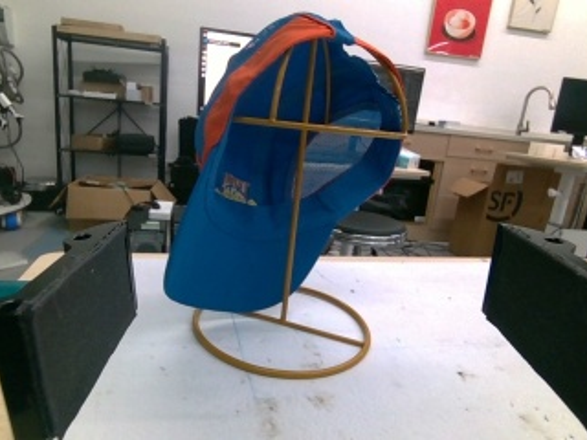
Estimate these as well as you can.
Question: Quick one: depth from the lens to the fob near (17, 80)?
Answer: no fob in this image

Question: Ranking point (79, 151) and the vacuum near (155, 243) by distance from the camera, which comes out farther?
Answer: not in frame

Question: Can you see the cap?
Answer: yes

